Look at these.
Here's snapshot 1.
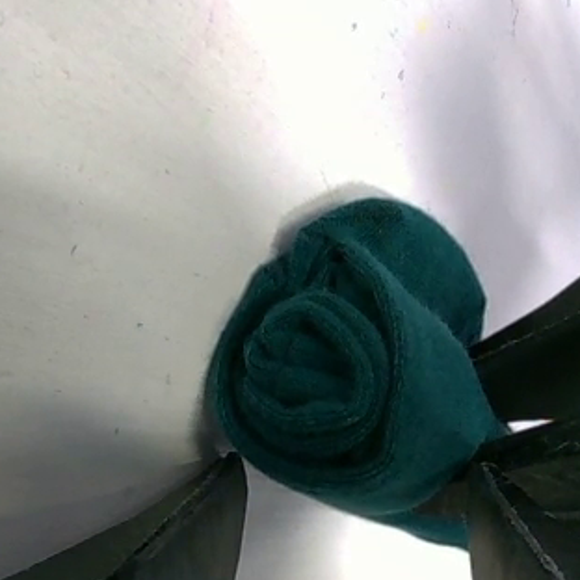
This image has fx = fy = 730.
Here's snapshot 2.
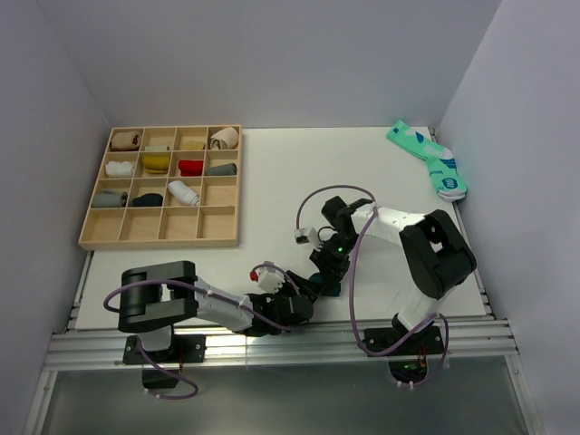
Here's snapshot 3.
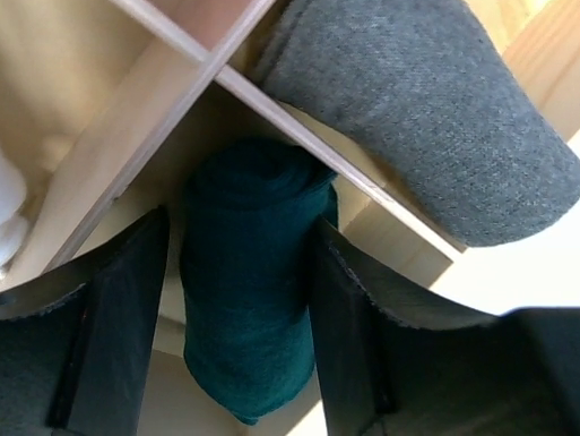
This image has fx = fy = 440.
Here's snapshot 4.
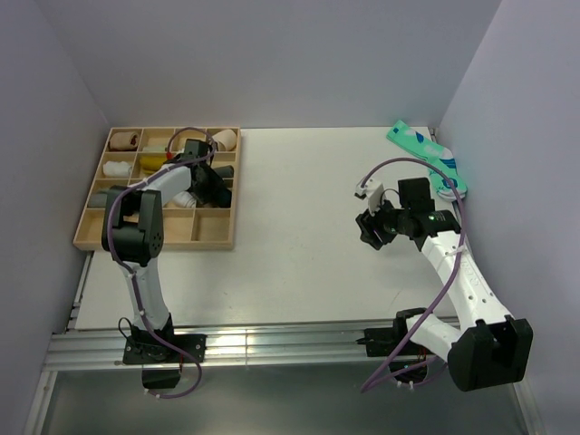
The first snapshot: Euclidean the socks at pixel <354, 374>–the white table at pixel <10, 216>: 5.6 centimeters
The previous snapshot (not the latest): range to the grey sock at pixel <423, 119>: 12.1 centimeters
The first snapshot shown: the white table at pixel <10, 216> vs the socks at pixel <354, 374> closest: The white table
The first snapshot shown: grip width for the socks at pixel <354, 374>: 5.5 centimeters
